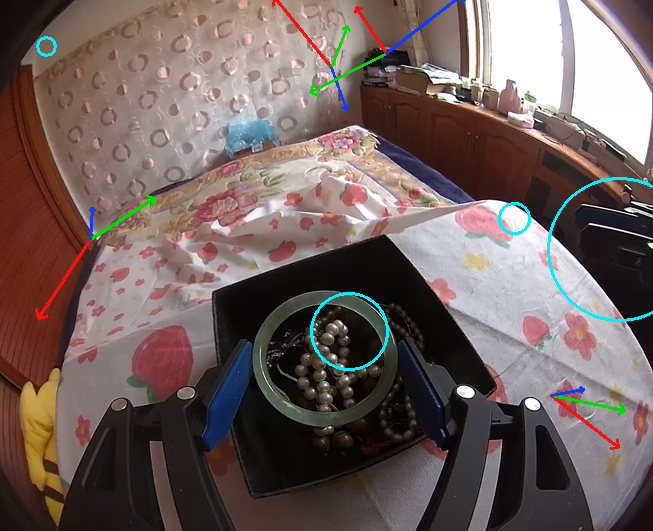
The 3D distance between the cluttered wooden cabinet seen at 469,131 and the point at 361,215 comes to 41.0 in.
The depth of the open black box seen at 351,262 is 6.8 in.
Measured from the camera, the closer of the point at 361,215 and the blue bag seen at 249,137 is the point at 361,215.
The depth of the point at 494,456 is 4.3 in.
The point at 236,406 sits 3.4 in from the camera.
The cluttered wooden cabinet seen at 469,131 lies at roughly 40.8 in from the camera.
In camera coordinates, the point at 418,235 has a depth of 10.0 in.
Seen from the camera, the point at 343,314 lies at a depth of 6.6 in.
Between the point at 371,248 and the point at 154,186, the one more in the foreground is the point at 371,248.
